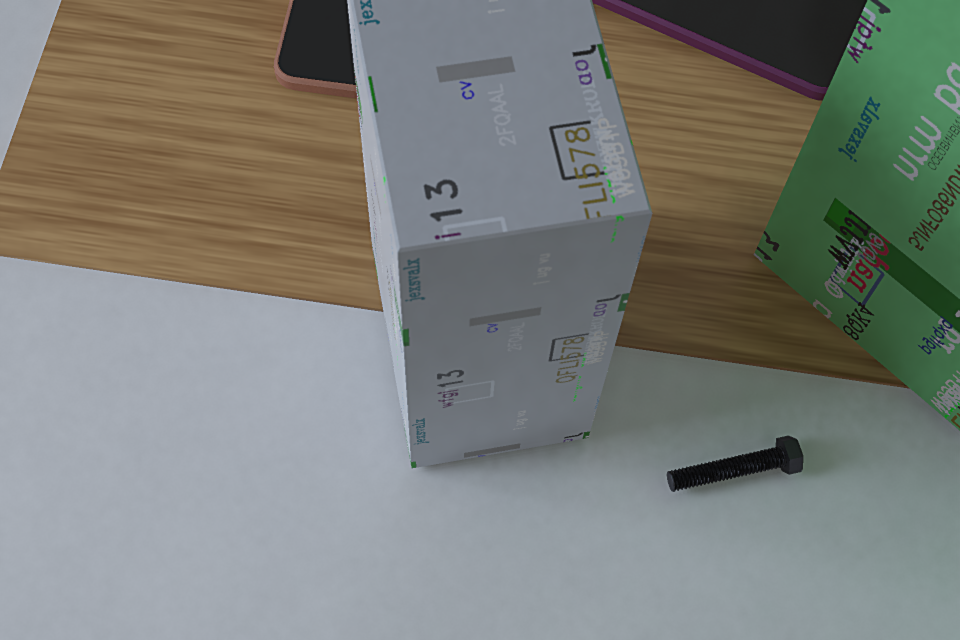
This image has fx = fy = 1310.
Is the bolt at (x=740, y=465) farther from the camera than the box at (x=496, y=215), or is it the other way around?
The bolt lies farther out.
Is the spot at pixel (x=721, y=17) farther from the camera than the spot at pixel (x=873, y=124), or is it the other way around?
The spot at pixel (x=721, y=17) lies farther out.
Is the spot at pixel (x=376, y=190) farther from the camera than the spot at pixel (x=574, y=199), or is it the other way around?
The spot at pixel (x=376, y=190) lies farther out.
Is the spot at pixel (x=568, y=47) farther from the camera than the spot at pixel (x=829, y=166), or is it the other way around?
The spot at pixel (x=829, y=166) lies farther out.
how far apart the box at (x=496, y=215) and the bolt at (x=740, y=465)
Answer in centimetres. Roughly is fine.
Somewhere around 18 cm.
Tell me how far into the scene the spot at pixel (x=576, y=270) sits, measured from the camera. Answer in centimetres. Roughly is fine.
Roughly 36 cm.
